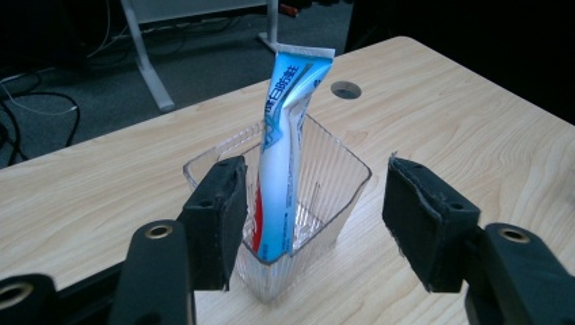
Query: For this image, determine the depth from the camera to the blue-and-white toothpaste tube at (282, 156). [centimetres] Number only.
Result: 21.3
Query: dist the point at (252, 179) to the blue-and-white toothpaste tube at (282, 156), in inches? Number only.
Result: 2.6
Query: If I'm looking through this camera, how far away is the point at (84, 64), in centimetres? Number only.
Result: 126.2
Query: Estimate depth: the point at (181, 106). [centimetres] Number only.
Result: 136.9
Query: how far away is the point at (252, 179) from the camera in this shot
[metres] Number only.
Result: 0.269
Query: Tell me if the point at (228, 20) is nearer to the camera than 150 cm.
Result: no
